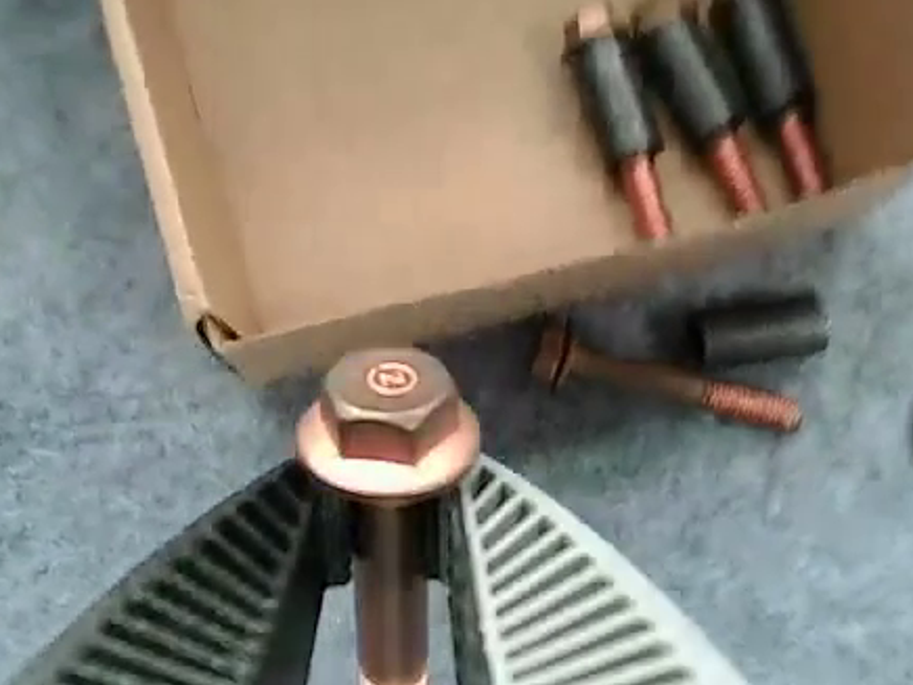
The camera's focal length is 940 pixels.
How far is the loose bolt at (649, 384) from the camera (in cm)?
24.7
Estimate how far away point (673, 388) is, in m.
0.25
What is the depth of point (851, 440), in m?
0.25
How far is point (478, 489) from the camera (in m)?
0.12
